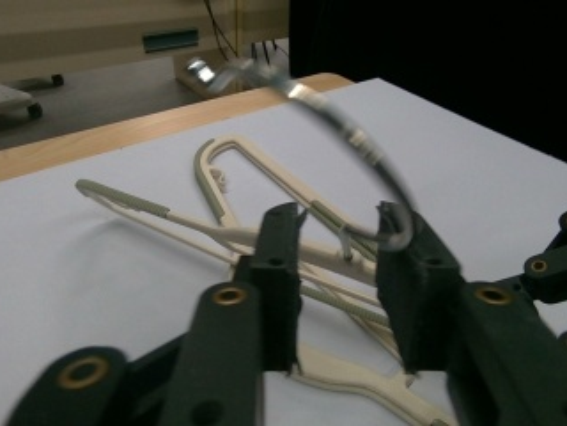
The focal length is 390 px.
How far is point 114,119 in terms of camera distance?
5.425 feet

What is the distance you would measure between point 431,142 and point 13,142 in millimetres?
1589

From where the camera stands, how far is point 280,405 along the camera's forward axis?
0.675 ft

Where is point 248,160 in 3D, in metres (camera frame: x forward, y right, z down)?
(0.387, -0.034, -0.052)

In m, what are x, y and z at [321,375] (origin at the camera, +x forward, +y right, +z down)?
(0.216, 0.022, 0.091)

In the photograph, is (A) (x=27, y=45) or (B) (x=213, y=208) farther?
(A) (x=27, y=45)

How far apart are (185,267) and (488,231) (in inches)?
9.90

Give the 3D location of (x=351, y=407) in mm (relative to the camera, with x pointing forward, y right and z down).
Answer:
(207, 37, 105)

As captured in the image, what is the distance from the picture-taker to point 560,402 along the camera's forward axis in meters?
0.048

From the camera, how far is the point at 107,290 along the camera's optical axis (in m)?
0.259

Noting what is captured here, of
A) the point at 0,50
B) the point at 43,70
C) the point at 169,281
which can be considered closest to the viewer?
the point at 169,281

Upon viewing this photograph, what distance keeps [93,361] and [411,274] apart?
0.062 m

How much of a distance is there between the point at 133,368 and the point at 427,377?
0.204m

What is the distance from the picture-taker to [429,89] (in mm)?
984

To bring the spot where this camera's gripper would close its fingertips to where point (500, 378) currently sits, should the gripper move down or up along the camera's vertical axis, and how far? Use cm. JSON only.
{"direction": "down", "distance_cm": 1.7}

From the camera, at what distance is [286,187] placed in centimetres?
35.6

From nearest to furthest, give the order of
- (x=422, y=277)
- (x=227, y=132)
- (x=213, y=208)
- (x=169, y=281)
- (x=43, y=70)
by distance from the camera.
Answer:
(x=422, y=277) → (x=169, y=281) → (x=213, y=208) → (x=227, y=132) → (x=43, y=70)

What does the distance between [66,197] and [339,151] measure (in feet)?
0.855

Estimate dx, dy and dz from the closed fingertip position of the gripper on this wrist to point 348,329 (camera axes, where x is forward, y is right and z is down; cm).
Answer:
(13.1, 2.7, 6.7)

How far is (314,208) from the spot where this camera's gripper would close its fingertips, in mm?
220

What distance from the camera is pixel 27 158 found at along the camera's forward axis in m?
0.403

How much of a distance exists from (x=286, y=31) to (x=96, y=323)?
1.665m

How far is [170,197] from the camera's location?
0.336 meters

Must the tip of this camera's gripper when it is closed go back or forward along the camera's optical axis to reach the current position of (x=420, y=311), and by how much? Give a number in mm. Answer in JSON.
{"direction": "back", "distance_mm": 34}

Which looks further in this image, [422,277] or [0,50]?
[0,50]

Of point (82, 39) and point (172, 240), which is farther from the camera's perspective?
point (82, 39)

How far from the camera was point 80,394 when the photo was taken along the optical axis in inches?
2.18
